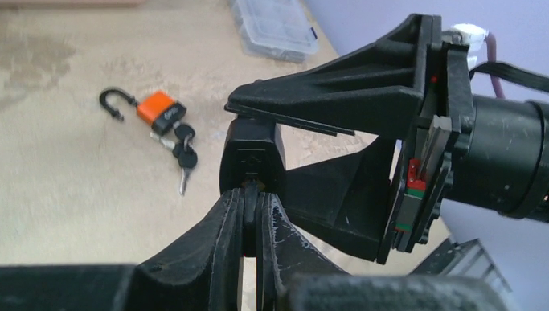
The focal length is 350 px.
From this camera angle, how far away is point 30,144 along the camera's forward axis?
0.330 meters

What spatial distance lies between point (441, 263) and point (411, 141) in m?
0.500

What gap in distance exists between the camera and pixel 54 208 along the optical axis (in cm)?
31.6

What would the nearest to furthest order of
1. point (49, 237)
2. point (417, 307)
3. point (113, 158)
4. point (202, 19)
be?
point (417, 307), point (49, 237), point (113, 158), point (202, 19)

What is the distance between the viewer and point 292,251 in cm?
8.4

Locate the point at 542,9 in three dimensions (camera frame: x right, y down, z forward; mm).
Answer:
(382, -209, 485)

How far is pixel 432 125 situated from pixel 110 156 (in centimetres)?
33.0

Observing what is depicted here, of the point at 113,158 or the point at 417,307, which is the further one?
the point at 113,158

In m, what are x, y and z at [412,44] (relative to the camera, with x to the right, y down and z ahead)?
(0.069, -0.055, 0.170)

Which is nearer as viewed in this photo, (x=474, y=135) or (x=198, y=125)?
(x=474, y=135)

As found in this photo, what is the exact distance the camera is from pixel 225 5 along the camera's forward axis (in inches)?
23.27

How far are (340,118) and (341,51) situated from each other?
0.664m

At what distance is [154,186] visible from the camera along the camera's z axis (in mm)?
376

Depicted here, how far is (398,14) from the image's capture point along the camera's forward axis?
644mm

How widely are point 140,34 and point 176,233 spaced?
27.9 centimetres

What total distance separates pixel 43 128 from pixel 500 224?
0.693 metres

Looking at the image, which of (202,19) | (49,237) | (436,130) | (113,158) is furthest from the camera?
(202,19)

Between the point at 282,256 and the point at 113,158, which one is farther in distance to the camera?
the point at 113,158

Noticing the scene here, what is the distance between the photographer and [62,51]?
15.41 inches

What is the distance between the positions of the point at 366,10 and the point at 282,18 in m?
0.210

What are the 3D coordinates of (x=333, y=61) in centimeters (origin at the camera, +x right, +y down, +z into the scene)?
(2.9, -4.7, 17.1)

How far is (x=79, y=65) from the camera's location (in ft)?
1.297

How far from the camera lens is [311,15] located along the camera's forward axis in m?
0.747
